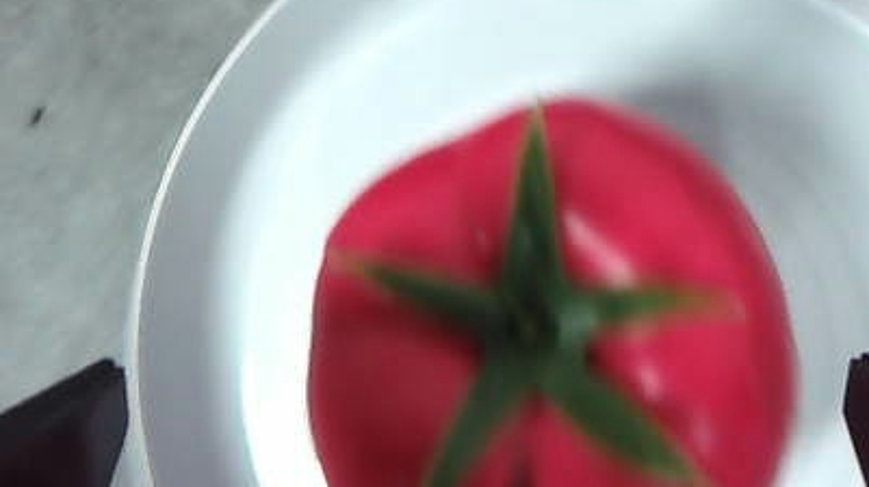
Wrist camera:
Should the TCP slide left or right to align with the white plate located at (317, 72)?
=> For the white plate located at (317, 72), it's left.
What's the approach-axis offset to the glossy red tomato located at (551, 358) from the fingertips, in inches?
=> 0.4in in the pointing direction.
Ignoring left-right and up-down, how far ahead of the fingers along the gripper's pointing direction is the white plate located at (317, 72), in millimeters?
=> Around 94mm forward.
